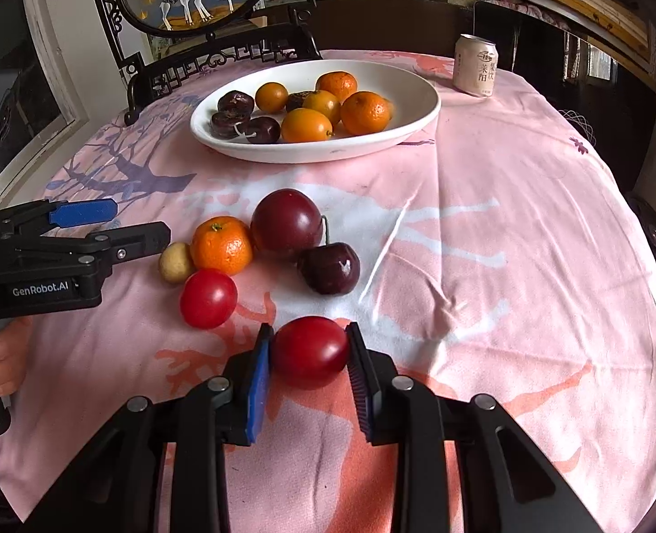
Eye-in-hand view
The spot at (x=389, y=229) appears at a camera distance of 16.6 centimeters.
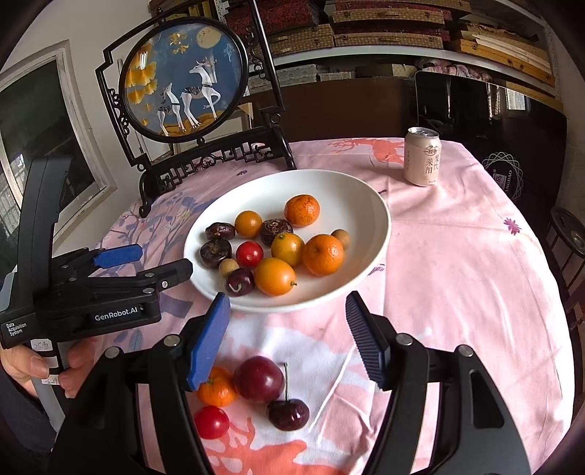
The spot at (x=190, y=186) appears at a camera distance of 50.9 centimeters.
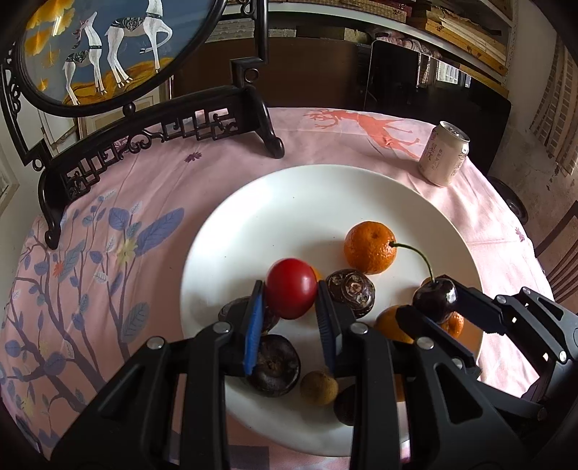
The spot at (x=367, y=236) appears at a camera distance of 16.6 centimeters.
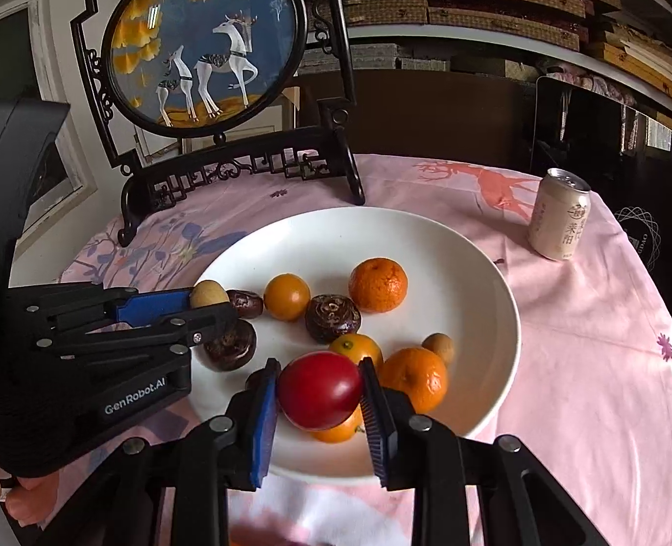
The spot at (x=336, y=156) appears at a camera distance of 42.0 centimeters.
